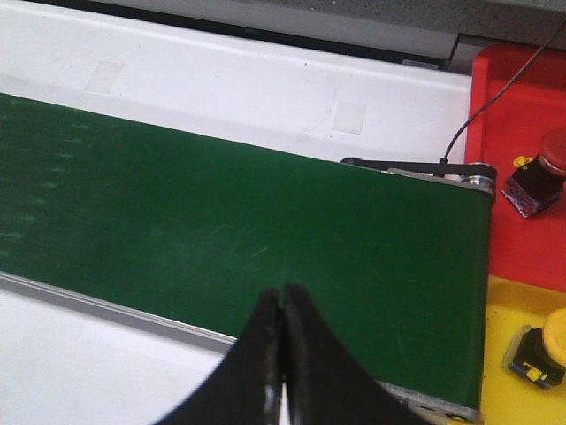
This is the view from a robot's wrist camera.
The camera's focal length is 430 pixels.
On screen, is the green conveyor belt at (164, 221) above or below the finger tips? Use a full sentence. In the image, the green conveyor belt at (164, 221) is above the finger tips.
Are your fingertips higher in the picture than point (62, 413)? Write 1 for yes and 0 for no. 1.
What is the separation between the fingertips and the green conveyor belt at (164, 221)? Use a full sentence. The gap between the jaw tips and the green conveyor belt at (164, 221) is about 8.7 inches.
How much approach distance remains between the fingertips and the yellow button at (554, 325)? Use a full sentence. The forward distance from the fingertips along the approach axis to the yellow button at (554, 325) is 5.0 inches.
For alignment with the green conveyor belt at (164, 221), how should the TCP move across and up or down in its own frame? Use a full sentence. It's 3.5 inches to the left and 2.1 inches down in the gripper's frame.
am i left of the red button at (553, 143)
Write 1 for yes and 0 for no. 1
